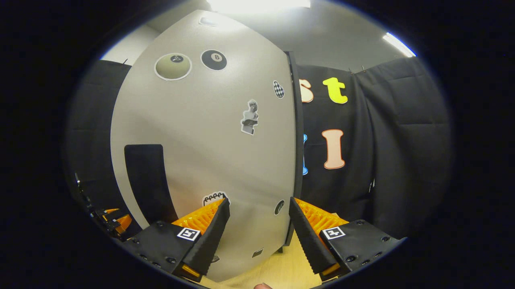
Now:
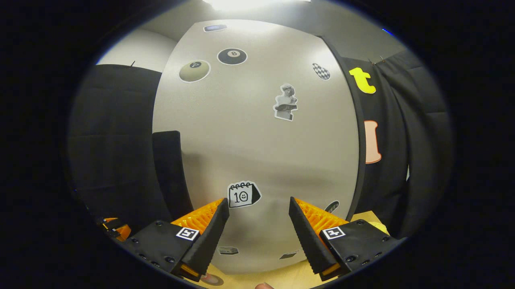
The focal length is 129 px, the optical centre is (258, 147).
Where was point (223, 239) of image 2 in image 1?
hidden
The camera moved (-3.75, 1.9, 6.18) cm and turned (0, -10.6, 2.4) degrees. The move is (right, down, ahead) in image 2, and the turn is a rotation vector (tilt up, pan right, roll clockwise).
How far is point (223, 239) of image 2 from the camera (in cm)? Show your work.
In image 1: hidden, so can't triangulate
Estimated depth: about 14.3 cm
